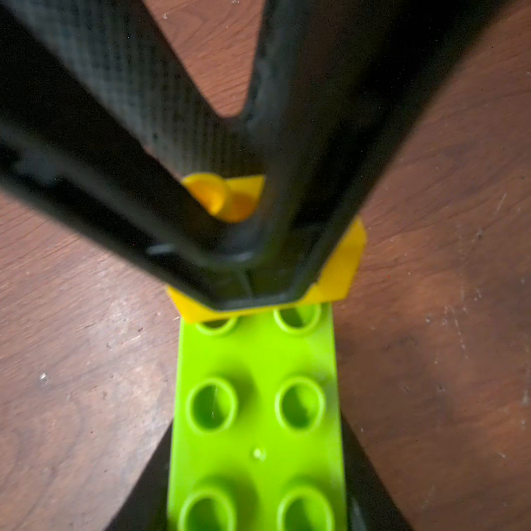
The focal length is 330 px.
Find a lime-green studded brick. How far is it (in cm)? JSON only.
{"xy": [257, 474], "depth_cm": 6.3}
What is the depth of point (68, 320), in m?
0.144
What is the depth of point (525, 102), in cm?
14.3
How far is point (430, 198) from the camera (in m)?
0.136
